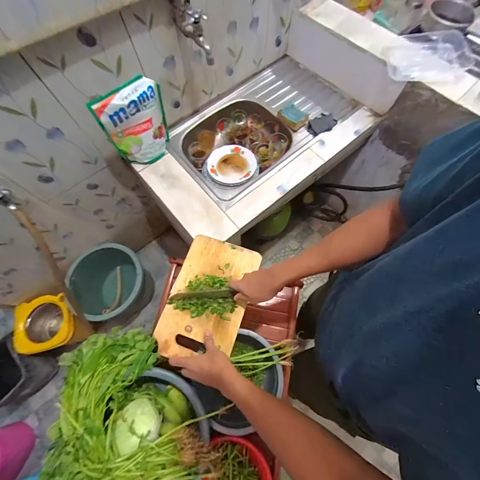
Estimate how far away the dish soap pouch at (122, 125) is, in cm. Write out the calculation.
Endpoints: (117, 87), (157, 160)
Actual span ≈ 25.6 cm
Span in pixels = √((157 - 117)² + (160 - 87)²) = 83 px
Focal length ≈ 240 px
Depth = focal length · actual span / span in pixels = 240 · 25.6 / 83 = 74.0 cm
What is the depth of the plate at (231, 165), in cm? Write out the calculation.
Endpoints: (204, 165), (257, 165)
Actual span ≈ 19.7 cm
Span in pixels = 257 - 204 = 53 px
Depth = focal length · actual span / span in pixels = 240 · 19.7 / 53 = 89.2 cm
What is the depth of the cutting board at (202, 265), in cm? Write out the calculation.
Endpoints: (225, 241), (187, 356)
Actual span ≈ 28.9 cm
Span in pixels = √((225 - 187)² + (356 - 241)²) = 121 px
Depth = focal length · actual span / span in pixels = 240 · 28.9 / 121 = 57.3 cm
